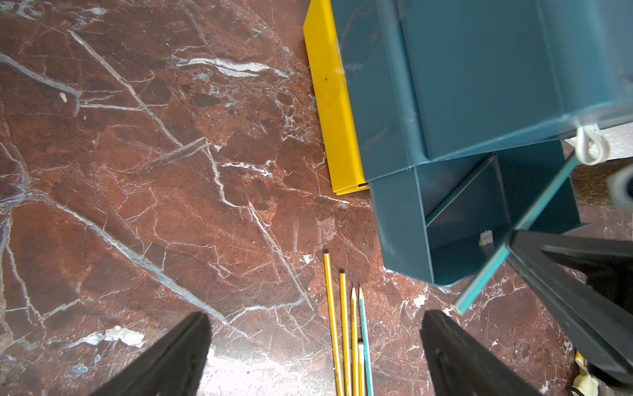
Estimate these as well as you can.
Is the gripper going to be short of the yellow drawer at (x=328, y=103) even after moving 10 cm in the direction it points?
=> yes
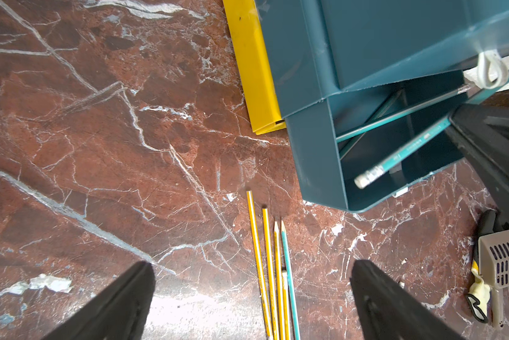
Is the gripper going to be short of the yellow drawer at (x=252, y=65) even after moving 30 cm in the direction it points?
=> no
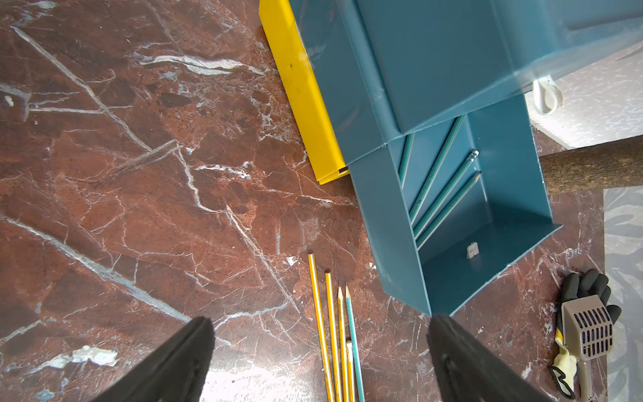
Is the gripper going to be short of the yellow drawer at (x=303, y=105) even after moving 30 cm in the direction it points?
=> no
